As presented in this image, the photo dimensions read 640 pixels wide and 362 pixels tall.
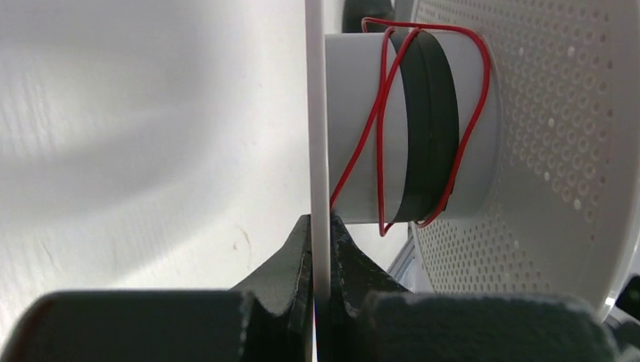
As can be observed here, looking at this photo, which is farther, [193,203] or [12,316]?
[193,203]

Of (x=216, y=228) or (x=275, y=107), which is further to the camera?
(x=275, y=107)

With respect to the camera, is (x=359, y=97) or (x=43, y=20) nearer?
(x=359, y=97)

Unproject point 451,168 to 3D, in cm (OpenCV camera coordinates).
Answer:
(5.0, -0.5, 14.7)

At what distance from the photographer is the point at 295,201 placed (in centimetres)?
40.8

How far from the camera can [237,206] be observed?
1.071 feet

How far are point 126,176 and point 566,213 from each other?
22.5 centimetres

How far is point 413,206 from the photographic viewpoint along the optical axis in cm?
15.5

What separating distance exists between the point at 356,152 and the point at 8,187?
16.2 centimetres

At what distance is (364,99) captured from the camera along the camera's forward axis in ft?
0.476

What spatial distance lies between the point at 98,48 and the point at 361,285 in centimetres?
20.7

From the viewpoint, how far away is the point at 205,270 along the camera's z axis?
0.300m

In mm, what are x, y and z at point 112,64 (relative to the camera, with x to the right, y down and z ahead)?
(-117, -66, 219)

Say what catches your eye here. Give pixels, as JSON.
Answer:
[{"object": "thin red wire", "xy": [381, 136]}, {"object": "black band", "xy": [432, 127]}]

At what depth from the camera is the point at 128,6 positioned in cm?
22.4

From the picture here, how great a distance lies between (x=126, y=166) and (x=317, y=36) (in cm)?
19.1

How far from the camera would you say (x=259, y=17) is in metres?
0.331

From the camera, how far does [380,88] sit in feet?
0.476
